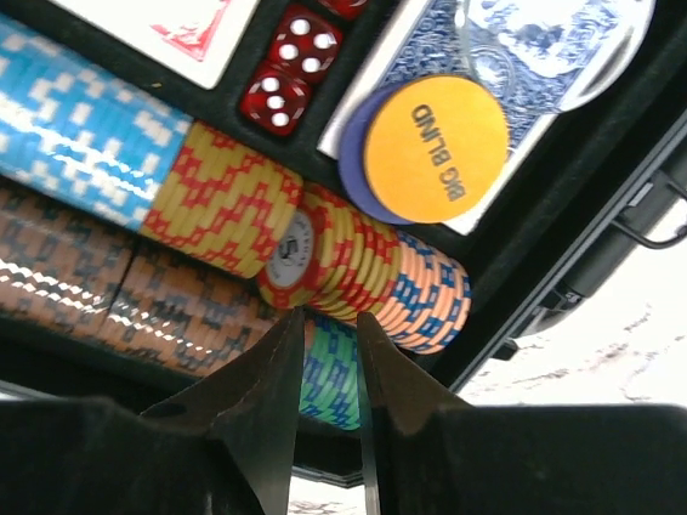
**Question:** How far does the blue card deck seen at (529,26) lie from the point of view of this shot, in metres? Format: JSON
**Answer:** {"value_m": 0.141}

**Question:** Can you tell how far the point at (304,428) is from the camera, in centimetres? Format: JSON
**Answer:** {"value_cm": 19.8}

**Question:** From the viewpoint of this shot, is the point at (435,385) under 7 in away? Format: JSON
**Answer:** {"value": true}

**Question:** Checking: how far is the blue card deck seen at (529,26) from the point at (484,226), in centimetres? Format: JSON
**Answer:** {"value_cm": 6.8}

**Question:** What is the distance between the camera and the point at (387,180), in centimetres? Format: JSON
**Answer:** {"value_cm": 15.4}

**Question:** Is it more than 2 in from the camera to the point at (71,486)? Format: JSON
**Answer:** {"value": false}

